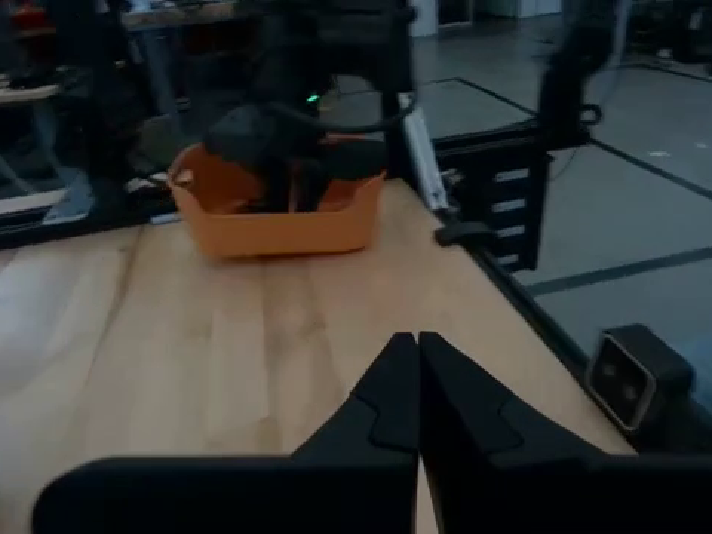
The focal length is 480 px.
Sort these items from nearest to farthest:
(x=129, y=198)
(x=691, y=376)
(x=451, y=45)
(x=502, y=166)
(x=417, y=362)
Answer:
(x=417, y=362) < (x=691, y=376) < (x=129, y=198) < (x=502, y=166) < (x=451, y=45)

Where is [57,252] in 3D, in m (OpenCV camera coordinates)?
(-0.340, -0.016, 0.551)

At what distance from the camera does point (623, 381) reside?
0.262 m

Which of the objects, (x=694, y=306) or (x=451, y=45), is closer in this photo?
(x=694, y=306)

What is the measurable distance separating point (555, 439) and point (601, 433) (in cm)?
25.9

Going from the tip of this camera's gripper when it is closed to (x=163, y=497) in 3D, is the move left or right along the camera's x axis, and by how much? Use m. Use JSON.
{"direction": "left", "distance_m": 0.027}

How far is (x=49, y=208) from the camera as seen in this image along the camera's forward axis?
24.81 inches

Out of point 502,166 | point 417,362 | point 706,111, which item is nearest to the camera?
point 417,362

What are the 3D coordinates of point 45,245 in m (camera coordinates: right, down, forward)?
(-0.368, -0.025, 0.573)

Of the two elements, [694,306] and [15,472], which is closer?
[15,472]

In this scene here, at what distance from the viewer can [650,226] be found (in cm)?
203.3

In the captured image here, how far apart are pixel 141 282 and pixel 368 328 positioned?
0.244 metres

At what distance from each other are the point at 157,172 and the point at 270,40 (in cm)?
28.9

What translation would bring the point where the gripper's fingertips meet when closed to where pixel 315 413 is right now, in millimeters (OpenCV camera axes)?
(-39, 75, 204)

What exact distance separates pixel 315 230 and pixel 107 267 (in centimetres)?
23.3

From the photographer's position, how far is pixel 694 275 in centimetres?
170.5

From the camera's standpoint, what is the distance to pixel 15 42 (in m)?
2.596

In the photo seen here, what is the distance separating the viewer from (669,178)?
241.6cm

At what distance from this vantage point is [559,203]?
7.516 ft

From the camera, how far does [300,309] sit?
41.3 centimetres

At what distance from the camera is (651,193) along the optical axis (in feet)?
7.511

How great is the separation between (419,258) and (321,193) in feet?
0.379

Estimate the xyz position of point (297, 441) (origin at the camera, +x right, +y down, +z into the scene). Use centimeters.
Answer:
(-3.6, 10.8, 29.6)

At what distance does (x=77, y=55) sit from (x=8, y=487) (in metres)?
0.428

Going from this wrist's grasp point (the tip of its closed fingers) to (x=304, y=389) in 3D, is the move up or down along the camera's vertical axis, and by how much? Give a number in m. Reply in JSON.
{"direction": "down", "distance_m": 0.065}

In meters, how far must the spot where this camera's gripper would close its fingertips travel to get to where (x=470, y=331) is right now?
0.269

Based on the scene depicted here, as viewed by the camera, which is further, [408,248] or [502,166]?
[502,166]
